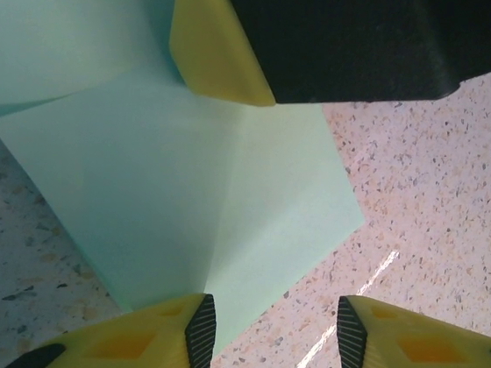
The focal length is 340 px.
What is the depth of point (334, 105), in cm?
13.6
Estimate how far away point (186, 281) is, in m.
0.110
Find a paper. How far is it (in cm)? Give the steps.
Location: (185, 194)
Opposite edges: (125, 74), (282, 292)
Size in pixels = √((282 - 125)² + (292 - 74)²) = 269 px
Real size ≈ 9.2 cm
Depth = focal length · real size / size in pixels = 340 · 9.2 / 269 = 11.6 cm
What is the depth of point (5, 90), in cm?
8.3
